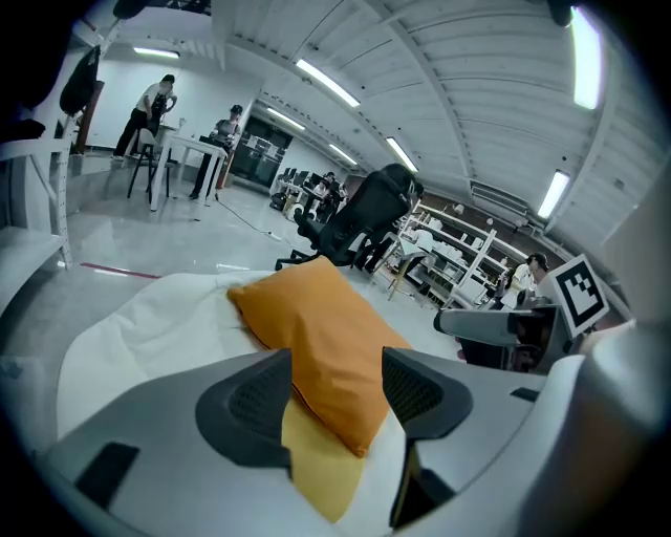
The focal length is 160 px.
Q1. please estimate depth for the surface at (478,210)
Use centimetres. A rough figure will do. Spell it out.
A1. Three hundred one centimetres

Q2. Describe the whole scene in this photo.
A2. A gripper with dark finger pads reaches toward a cushion lying on a white surface in a large, bright indoor workspace. Behind it are a black office chair, a white table, cluttered shelves and several people. Long lights hang from a white ribbed ceiling.

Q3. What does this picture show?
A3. It shows a wide-angle view from a gripper of a pillow on a white surface, with people and furniture in a large room behind it.

Q4. Pick the farther one: the surface at (305,217) or the surface at (377,278).
A4. The surface at (377,278)

Q5. For this image, is the orange pillow @ (314,337) less than 14 centimetres away from the camera?
A5. No

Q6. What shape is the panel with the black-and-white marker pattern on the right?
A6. The panel is roughly square.

Q7. how much deeper in the frame is the surface at (441,184) than the surface at (212,257)
Use centimetres. A rough figure will do. Spell it out.
A7. Two hundred sixty-one centimetres

